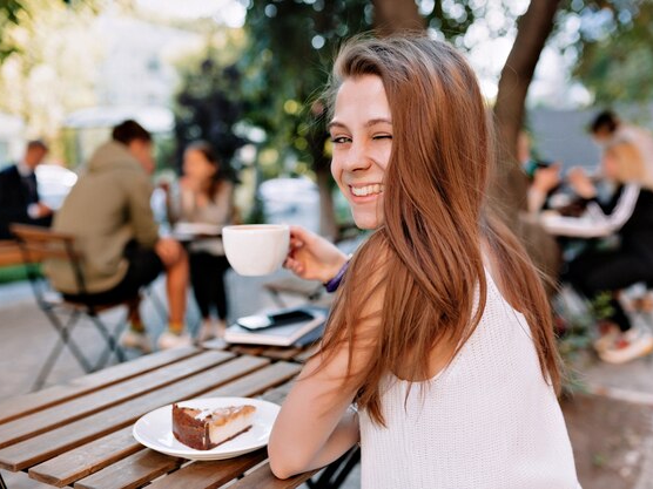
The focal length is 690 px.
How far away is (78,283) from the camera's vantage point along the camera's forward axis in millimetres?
4579

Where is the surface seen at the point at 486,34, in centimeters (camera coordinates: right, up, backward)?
(126, 166, -542)

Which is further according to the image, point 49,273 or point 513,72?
point 49,273

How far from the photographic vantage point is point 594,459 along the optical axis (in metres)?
3.57

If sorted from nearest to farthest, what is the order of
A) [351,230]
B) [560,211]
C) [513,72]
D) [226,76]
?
[513,72] → [351,230] → [560,211] → [226,76]

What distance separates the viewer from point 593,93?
9731 millimetres

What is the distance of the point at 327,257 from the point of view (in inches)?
82.7

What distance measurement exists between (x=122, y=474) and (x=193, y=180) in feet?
17.0

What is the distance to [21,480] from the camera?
3306 millimetres

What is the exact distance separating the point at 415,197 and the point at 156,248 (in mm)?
4208

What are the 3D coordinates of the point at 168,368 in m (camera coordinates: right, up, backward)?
(-0.48, -0.38, -2.12)

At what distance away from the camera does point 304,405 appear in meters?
1.27

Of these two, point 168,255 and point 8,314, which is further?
point 8,314

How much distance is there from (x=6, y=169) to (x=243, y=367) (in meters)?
6.93

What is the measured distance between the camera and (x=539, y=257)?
432 centimetres

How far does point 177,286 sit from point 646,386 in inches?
141

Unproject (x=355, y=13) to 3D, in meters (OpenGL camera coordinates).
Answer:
(0.23, 1.84, -5.48)

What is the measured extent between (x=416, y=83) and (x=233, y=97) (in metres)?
9.06

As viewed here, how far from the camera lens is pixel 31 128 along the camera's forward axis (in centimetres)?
2531

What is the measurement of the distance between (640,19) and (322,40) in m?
2.60

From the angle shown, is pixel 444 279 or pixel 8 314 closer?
pixel 444 279

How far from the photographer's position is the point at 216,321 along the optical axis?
20.5ft

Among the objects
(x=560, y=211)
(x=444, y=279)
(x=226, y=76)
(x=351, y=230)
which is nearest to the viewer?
(x=444, y=279)
